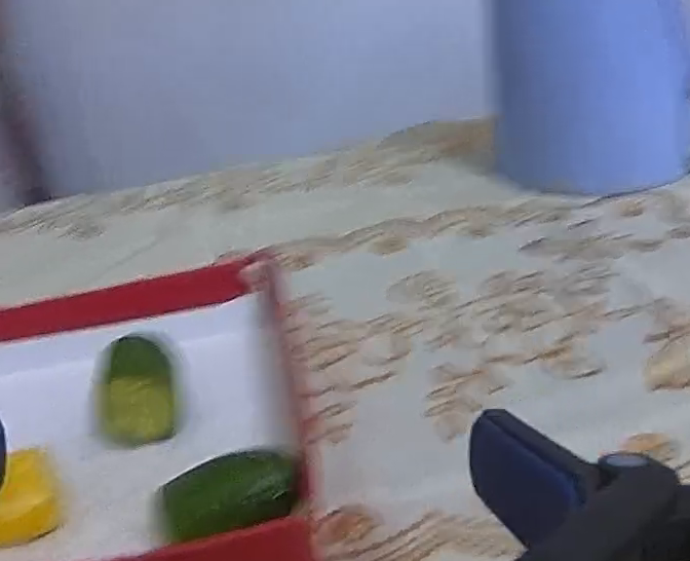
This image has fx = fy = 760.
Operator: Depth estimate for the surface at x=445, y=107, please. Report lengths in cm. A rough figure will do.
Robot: 114 cm.
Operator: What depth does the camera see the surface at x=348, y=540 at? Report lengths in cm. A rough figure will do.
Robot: 23 cm.
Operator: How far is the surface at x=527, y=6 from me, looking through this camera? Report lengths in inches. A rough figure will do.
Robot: 19 in.
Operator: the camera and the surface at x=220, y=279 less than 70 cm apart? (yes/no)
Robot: Yes.
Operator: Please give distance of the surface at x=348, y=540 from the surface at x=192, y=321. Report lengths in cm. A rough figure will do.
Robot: 16 cm.
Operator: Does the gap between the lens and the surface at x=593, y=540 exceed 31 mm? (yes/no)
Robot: Yes.
